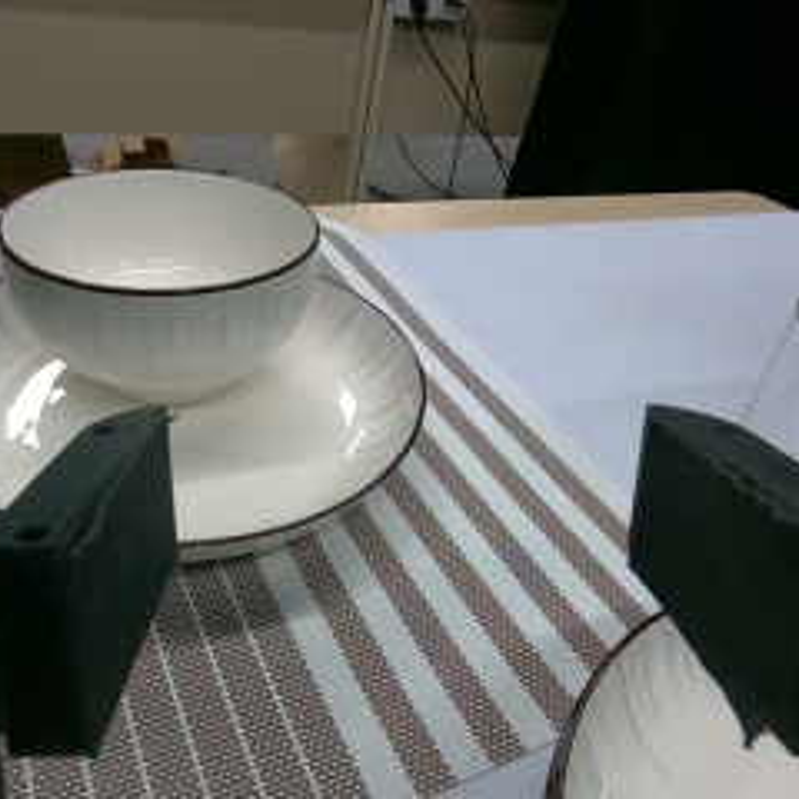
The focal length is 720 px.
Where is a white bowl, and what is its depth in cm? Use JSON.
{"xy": [158, 258], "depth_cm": 30.8}
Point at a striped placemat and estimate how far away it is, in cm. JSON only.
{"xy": [367, 657], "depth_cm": 21.3}
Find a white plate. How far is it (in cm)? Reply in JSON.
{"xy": [291, 441], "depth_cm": 27.7}
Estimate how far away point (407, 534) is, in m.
0.255
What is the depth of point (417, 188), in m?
2.402
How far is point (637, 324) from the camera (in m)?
0.406
